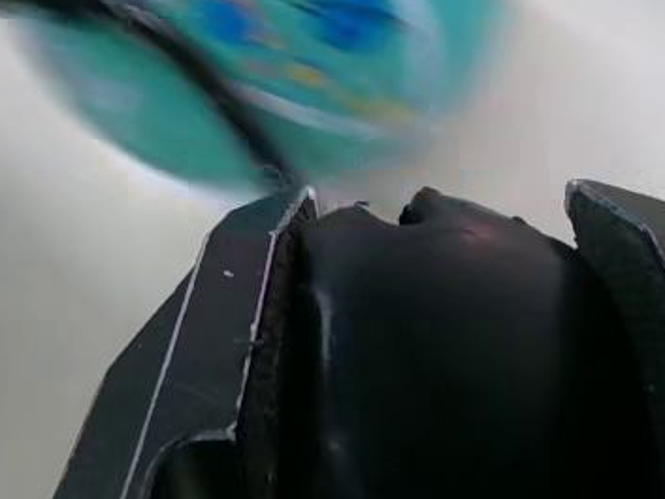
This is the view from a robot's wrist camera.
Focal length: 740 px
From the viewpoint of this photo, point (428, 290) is 0.075 metres away.
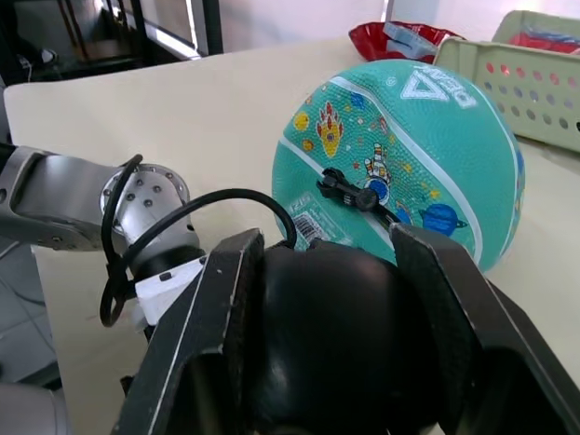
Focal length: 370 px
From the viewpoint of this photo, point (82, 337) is 0.265 metres away.
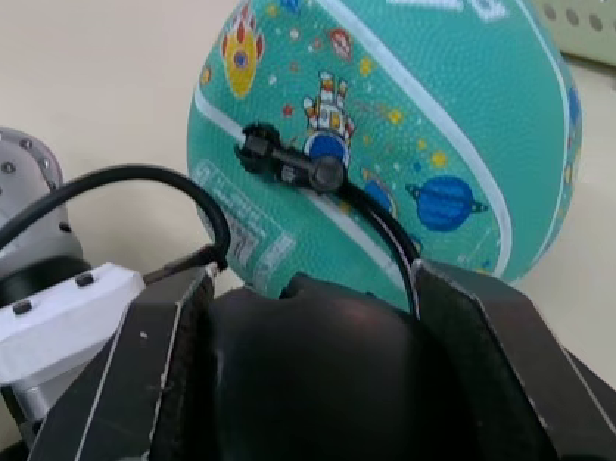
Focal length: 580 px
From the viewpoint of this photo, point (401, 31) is 0.203 metres away.
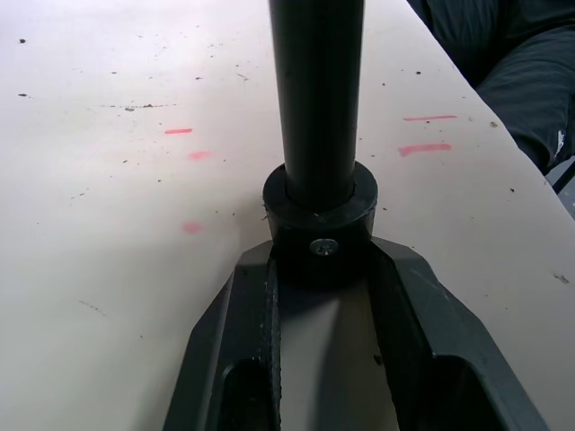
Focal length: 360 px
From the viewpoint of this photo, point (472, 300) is 0.094 metres away.
